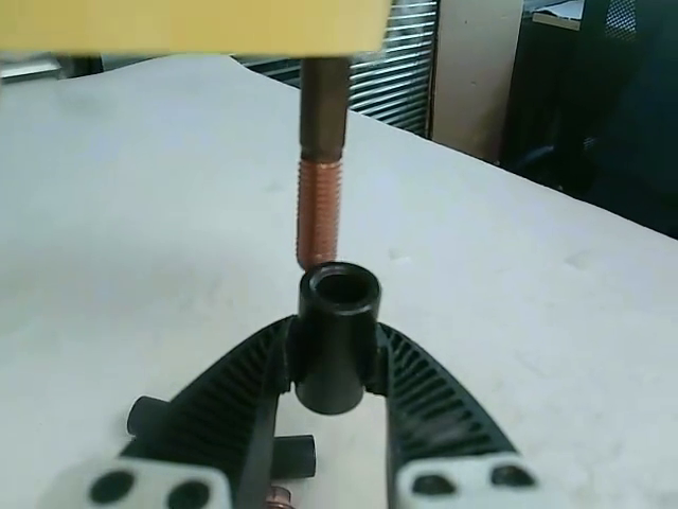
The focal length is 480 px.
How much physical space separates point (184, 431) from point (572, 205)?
0.411 metres

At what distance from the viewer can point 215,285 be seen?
11.85 inches

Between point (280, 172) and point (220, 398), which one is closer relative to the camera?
point (220, 398)

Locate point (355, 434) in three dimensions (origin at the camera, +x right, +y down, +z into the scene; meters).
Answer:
(0.003, 0.086, 0.230)

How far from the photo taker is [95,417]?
225 millimetres

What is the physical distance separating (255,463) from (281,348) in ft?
0.116

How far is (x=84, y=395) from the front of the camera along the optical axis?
0.233m

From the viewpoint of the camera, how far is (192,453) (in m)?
0.084

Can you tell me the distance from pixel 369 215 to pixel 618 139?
413 mm

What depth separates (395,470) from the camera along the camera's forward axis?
3.23 inches

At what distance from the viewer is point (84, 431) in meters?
0.219

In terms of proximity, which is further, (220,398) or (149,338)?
(149,338)

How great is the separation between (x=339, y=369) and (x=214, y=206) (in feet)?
0.919

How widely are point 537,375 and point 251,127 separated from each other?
37.3cm

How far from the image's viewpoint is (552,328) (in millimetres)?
296

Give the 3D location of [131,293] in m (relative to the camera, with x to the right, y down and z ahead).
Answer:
(-0.131, 0.023, 0.289)

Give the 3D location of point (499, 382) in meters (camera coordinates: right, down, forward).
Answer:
(0.081, 0.069, 0.259)

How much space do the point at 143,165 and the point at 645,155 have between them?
1.879ft

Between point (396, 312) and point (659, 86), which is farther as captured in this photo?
point (659, 86)

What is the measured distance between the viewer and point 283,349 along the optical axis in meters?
0.122

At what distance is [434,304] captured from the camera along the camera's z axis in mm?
305

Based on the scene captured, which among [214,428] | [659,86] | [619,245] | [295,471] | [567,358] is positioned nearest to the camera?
[214,428]

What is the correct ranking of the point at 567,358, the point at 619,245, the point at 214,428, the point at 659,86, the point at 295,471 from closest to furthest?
the point at 214,428, the point at 295,471, the point at 567,358, the point at 619,245, the point at 659,86
